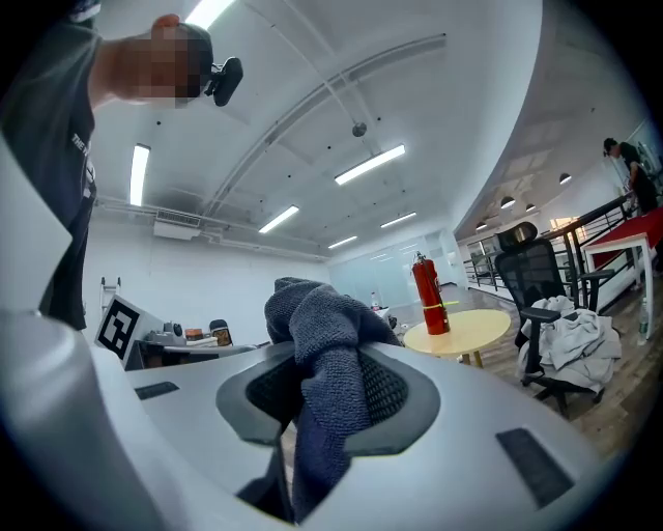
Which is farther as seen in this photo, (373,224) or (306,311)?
(373,224)

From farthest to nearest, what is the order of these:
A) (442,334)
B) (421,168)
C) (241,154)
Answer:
(421,168) → (241,154) → (442,334)

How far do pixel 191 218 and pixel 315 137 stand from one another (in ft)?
9.618

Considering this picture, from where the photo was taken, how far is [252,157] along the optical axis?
7.157ft

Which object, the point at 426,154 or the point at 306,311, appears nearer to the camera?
the point at 306,311

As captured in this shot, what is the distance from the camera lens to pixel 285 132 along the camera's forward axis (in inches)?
74.43

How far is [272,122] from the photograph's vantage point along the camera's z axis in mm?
1726

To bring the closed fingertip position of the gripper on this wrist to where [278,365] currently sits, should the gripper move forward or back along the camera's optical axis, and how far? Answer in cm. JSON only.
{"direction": "back", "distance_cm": 4.1}

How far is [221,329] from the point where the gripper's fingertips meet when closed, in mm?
4235

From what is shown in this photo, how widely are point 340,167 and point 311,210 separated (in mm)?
1787

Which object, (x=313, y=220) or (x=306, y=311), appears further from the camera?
(x=313, y=220)

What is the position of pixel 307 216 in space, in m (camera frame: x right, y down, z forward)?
(-0.730, -1.566, 5.044)

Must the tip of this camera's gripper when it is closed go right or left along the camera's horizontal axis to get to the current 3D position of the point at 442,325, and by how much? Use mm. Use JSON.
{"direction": "right", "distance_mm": 623}

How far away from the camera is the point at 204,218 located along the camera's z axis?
2671 mm

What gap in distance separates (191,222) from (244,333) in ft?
9.770

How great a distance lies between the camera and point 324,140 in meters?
2.466

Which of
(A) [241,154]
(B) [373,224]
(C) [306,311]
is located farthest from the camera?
(B) [373,224]

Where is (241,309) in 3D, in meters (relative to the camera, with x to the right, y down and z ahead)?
(-2.333, 1.234, 3.791)

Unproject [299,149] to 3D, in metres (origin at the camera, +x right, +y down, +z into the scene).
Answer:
(-0.549, -2.135, 2.545)

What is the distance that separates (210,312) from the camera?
3124 mm

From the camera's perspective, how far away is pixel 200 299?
300.9 centimetres

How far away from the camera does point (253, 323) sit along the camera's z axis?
3927mm

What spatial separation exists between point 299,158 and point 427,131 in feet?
8.877

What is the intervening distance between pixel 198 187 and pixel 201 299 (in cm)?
246.3

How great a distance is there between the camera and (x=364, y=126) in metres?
1.523

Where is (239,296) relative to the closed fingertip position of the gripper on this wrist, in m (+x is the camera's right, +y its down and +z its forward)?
(-2.406, 0.829, 3.752)

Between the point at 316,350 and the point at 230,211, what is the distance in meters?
4.603
